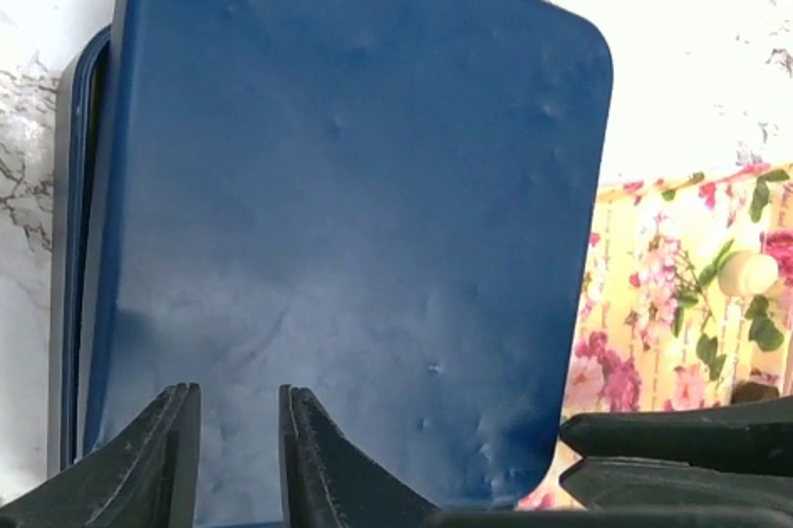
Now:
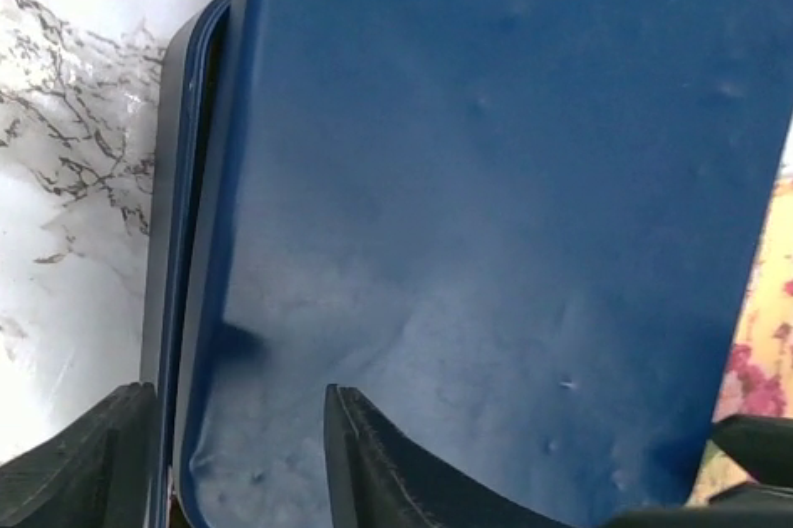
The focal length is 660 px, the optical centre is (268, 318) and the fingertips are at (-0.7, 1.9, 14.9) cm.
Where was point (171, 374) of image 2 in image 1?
[73, 372]
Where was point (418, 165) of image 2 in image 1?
[285, 177]
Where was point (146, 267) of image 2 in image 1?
[50, 281]
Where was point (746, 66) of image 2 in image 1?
[562, 90]
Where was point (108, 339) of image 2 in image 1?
[16, 350]
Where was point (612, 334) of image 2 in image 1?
[470, 322]
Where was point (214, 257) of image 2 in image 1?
[105, 262]
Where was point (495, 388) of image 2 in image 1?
[369, 373]
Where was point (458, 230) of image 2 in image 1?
[325, 234]
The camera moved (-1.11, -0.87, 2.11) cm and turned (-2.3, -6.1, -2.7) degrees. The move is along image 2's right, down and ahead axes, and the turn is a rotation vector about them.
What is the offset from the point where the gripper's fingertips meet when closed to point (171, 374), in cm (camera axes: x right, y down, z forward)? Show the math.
In image 1: (73, 372)
Lens distortion: small
With the camera's turn undone = (73, 372) rotated by (2.3, 6.1, 2.7) degrees = (146, 337)
Shift in y = 337 − 374 = -37 px
Pixels from centre = 337 − 318 = 19 px
Depth = (focal length × move down − pixels from centre × move ahead) ÷ shift = (660 × (-0.87) − 19 × 2.11) ÷ (-37) = (-574.2 − 40.09) ÷ (-37) = -614.29 ÷ (-37) = 16.6 cm
Right of the camera = (x − centre x) × depth ÷ focal length = (171 − 268) × 16.6 ÷ 660 = -2.4 cm
Down from the camera = (y − centre y) × depth ÷ focal length = (374 − 318) × 16.6 ÷ 660 = 1.4 cm
Offset = (right, down, depth) − fingertips = (-2.4, 1.4, 16.6) − (-0.7, 1.9, 14.9) = (-1.7, -0.5, 1.7) cm
Between the fingers? maybe
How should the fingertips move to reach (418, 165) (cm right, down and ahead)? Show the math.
In image 1: (285, 177)
Lens distortion: small
With the camera's turn undone = (285, 177) rotated by (2.3, 6.1, 2.7) degrees = (364, 150)
Shift in x = 364 − 418 = -54 px
Pixels from centre = 364 − 268 = 96 px
Depth = (focal length × move right − pixels from centre × move ahead) ÷ shift = (660 × (-1.11) − 96 × 2.11) ÷ (-54) = (-732.6 − 202.56) ÷ (-54) = -935.16 ÷ (-54) = 17.3 cm
Right of the camera = (x − centre x) × depth ÷ focal length = (418 − 268) × 17.3 ÷ 660 = 3.9 cm
Down from the camera = (y − centre y) × depth ÷ focal length = (165 − 318) × 17.3 ÷ 660 = -4.0 cm
Offset = (right, down, depth) − fingertips = (3.9, -4.0, 17.3) − (-0.7, 1.9, 14.9) = (4.6, -5.9, 2.4) cm
Between the fingers? no
